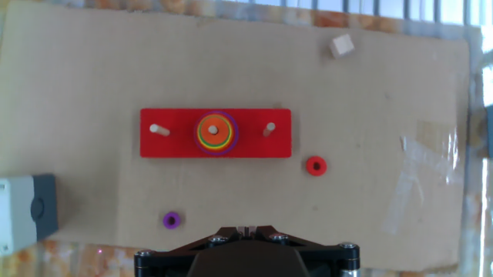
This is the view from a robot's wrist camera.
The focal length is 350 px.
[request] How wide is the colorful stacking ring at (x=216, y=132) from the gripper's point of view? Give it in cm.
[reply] 5 cm
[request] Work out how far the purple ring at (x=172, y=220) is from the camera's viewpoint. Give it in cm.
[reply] 42 cm
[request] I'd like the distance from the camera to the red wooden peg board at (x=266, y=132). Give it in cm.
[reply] 39 cm
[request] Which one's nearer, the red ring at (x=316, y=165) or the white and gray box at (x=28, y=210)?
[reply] the white and gray box
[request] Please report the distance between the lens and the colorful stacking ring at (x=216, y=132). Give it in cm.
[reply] 36 cm
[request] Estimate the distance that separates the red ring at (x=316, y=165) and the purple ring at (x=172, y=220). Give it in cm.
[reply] 19 cm
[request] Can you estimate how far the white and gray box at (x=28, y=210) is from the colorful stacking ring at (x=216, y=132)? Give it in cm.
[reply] 21 cm
